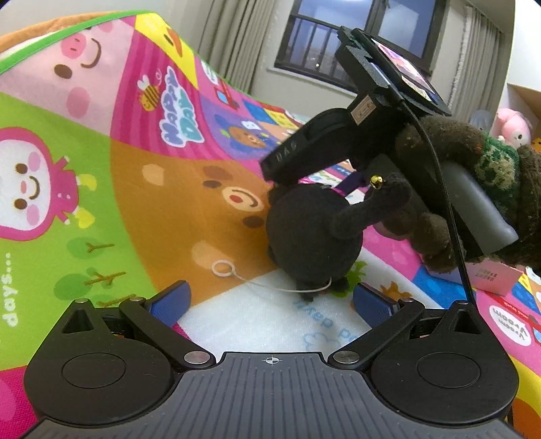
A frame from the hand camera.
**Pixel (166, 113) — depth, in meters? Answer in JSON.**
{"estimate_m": 0.305}

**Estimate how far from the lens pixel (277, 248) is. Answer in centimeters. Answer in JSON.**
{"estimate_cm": 18.5}

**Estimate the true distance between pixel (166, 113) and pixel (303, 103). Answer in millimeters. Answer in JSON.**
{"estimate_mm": 1879}

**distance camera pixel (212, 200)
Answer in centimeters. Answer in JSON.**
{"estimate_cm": 25.7}

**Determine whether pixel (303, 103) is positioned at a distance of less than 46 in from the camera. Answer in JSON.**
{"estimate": false}

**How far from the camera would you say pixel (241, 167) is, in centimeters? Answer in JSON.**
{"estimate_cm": 35.5}

